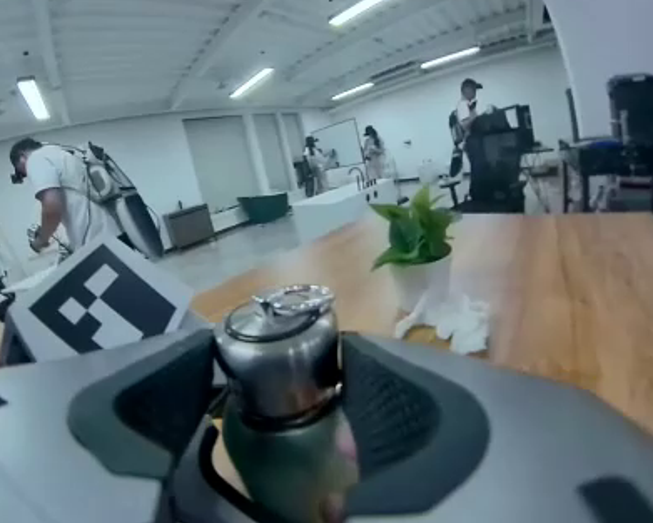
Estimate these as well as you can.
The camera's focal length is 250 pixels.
Is the lid at (x=279, y=350) set back farther from the camera than pixel (x=156, y=62)?
No
Need depth of pixel (x=207, y=7) from the camera. Roughly is fine.
1.5 meters
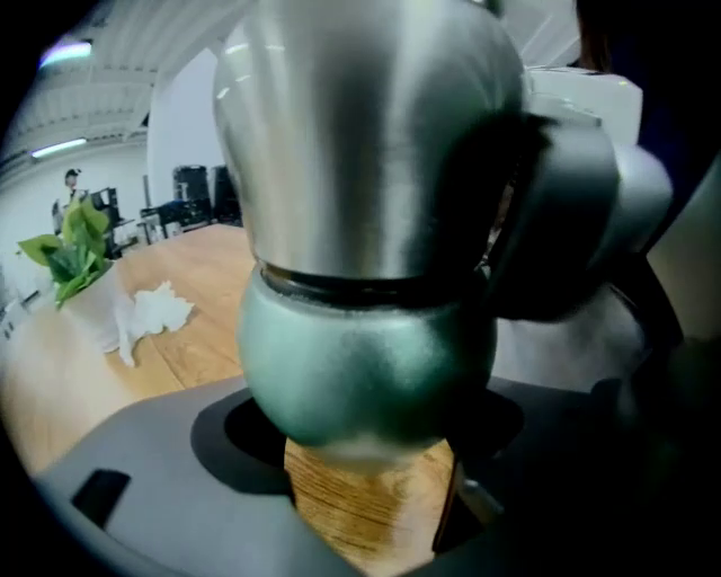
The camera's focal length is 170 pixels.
Is pixel (x=400, y=360) set back farther from the camera than pixel (x=213, y=255)?
No
Need depth of pixel (x=245, y=265) from the camera. Roughly is fine.
0.3 meters
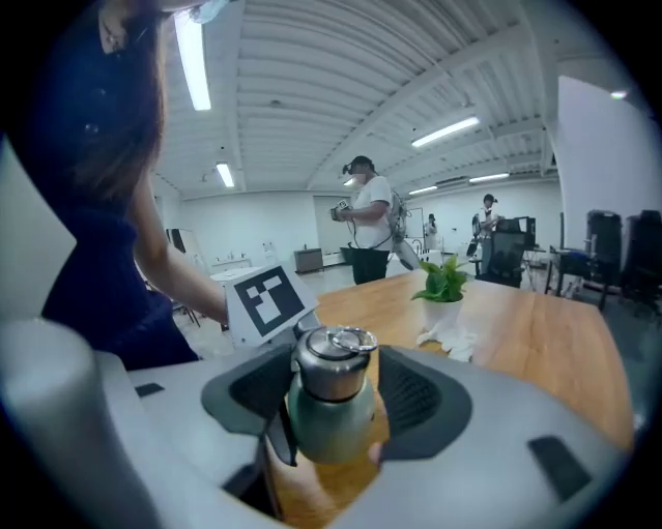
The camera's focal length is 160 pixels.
Is pixel (x=373, y=125) set back farther from the camera than pixel (x=245, y=265)?
No
Need depth of pixel (x=403, y=144) from the camera. Roughly is fine.
2.5 meters
